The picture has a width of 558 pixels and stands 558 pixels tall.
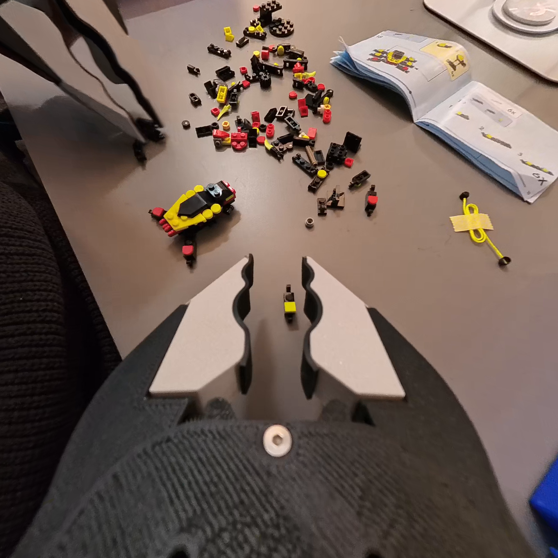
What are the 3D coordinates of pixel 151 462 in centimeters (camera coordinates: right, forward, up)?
(-2.5, 4.6, -3.6)

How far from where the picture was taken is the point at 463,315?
0.179m

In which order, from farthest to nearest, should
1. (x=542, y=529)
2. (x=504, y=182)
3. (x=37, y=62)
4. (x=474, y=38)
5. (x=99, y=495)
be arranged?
1. (x=474, y=38)
2. (x=504, y=182)
3. (x=37, y=62)
4. (x=542, y=529)
5. (x=99, y=495)

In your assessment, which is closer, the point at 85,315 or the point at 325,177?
the point at 85,315

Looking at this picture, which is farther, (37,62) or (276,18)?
(276,18)

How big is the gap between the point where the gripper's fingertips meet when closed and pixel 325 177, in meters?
0.116

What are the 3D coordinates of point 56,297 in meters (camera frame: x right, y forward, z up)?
(-0.148, 0.156, -0.012)

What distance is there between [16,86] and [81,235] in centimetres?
22.5

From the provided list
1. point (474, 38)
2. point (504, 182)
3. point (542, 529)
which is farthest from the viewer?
point (474, 38)

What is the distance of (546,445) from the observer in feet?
0.494

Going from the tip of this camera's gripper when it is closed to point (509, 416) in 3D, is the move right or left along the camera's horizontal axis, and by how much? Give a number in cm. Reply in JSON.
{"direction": "right", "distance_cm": 15.4}

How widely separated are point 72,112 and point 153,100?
0.084 meters

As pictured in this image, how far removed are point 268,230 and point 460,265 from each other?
0.532ft

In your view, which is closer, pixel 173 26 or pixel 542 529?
pixel 542 529

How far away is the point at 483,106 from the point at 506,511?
0.352 metres

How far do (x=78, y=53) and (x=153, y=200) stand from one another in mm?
234

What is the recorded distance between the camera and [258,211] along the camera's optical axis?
0.689 feet

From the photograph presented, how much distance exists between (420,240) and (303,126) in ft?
0.538

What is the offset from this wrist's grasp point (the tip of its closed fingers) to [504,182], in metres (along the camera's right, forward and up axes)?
(0.210, 0.065, 0.075)

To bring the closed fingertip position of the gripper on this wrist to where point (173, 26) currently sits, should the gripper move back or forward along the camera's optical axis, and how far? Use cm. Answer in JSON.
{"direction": "forward", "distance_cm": 14.8}

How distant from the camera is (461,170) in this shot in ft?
0.744

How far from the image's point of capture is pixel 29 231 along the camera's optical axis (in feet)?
0.535

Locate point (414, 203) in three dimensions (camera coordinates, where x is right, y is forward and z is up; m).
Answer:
(0.123, 0.213, 0.069)

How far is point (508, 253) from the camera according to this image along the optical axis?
197 millimetres

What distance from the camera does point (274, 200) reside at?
0.214 meters

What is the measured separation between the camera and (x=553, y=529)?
13.6cm

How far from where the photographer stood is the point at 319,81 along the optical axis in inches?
10.59
